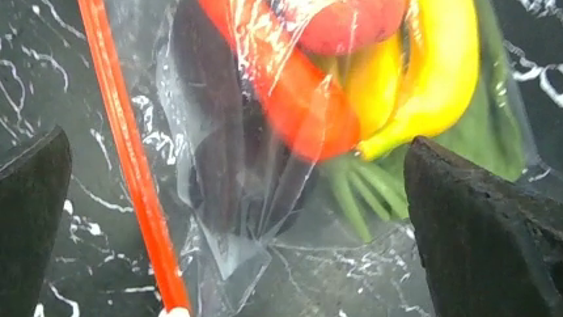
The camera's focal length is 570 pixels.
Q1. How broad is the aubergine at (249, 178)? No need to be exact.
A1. roughly 6 centimetres

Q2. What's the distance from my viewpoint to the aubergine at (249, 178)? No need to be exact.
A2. roughly 30 centimetres

